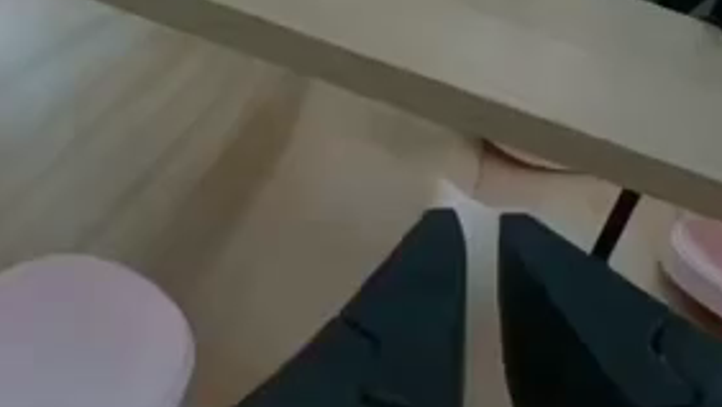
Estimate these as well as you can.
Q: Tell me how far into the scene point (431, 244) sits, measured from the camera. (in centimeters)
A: 9.4
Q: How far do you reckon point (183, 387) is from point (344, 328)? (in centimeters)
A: 20.8
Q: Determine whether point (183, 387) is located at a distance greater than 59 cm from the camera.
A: no
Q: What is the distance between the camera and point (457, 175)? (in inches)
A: 19.4
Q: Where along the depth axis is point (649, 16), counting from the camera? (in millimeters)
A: 357
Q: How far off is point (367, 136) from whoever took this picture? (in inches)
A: 19.7
